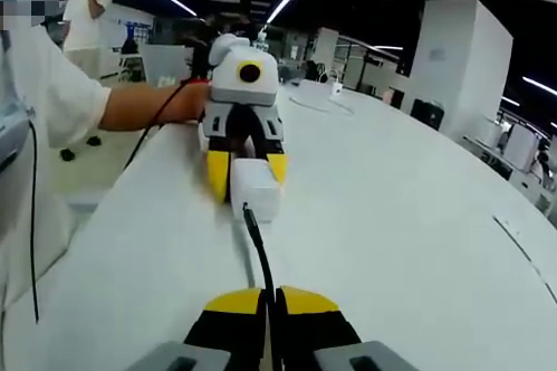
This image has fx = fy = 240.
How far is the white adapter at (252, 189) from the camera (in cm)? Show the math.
Actual size ≈ 4.0 cm
Opposite edges: (230, 189), (280, 189)
Apparent size = 280 - 230 = 50 px
Depth = focal length * actual size / apparent size = 240 * 4.0 / 50 = 19.2 cm
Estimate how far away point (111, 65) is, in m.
3.62
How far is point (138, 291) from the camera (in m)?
0.12
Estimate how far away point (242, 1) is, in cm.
461.2
